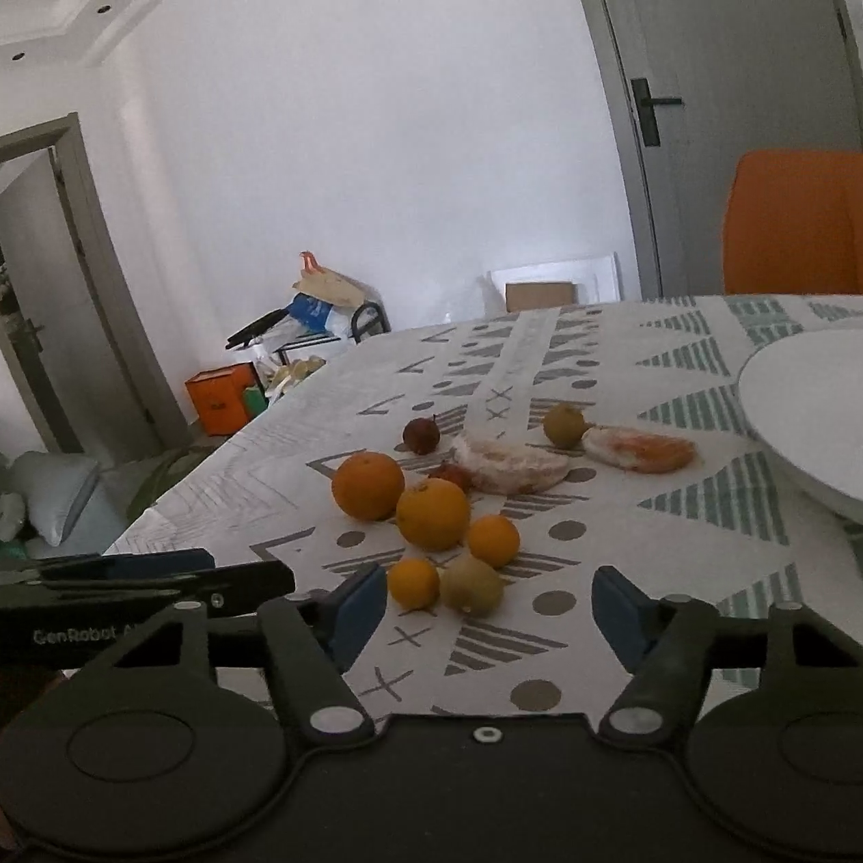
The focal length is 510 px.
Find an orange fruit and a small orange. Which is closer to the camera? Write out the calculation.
Orange fruit: pixel (368, 482), depth ≈ 28.1 cm
Small orange: pixel (493, 541), depth ≈ 23.2 cm
Depths: 23.2 < 28.1
Closer to the camera: small orange
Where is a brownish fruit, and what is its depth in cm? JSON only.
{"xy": [421, 436], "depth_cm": 33.9}
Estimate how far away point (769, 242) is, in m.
0.587
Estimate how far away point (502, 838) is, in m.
0.039
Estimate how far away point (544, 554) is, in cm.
24.0
